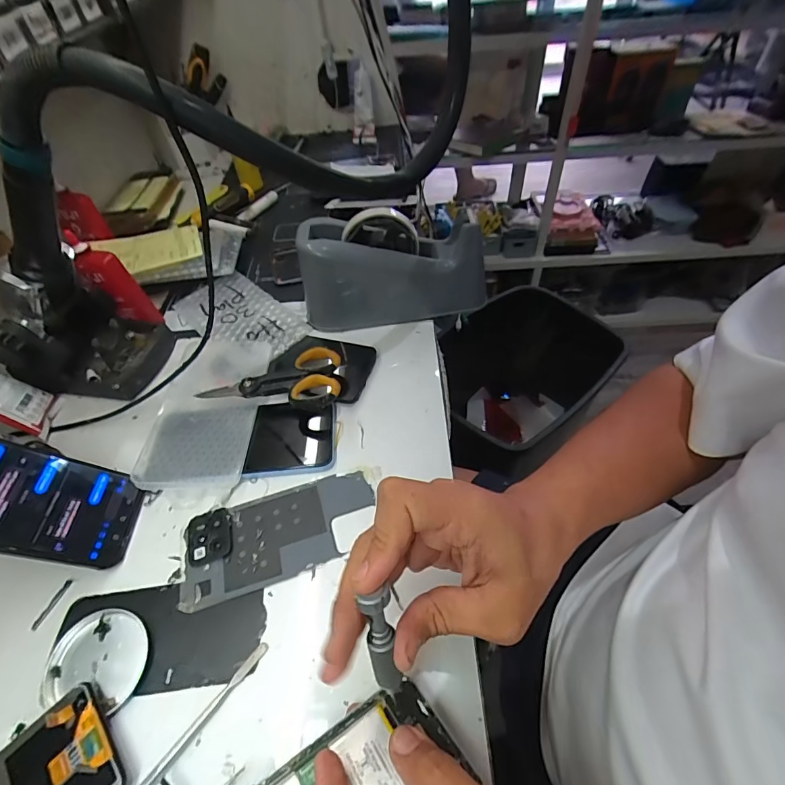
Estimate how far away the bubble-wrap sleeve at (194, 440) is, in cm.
39.9
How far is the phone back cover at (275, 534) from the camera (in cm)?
34.3
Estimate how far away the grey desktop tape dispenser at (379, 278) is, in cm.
46.8
